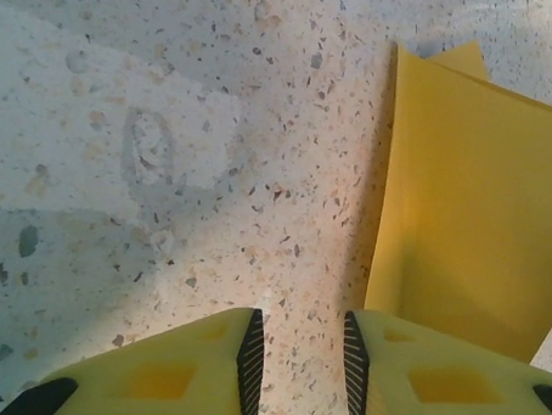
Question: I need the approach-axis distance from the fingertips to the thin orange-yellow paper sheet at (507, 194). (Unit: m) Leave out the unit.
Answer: 0.064

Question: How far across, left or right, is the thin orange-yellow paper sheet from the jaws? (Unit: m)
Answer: 0.065 right

